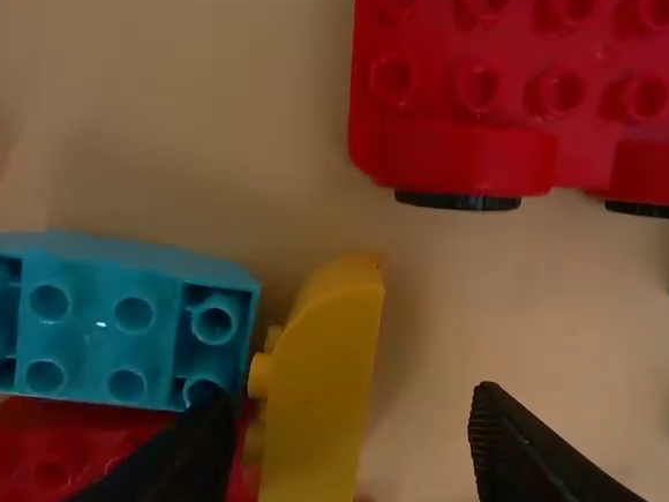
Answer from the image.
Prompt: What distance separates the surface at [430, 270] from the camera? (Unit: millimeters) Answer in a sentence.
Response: The distance from the camera to the surface at [430, 270] is 116 mm.

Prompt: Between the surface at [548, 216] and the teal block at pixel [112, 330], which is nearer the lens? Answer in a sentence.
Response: Out of the teal block at pixel [112, 330] and the surface at [548, 216], closest to the camera is the teal block at pixel [112, 330].

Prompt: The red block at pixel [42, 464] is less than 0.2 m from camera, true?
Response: Yes

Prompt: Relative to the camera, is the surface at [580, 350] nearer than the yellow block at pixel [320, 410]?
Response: No

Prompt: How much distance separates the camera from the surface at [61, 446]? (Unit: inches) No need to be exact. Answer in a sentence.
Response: The camera is separated from the surface at [61, 446] by 4 in.

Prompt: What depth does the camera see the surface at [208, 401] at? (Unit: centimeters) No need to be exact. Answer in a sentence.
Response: From the lens, the surface at [208, 401] is about 8 cm away.

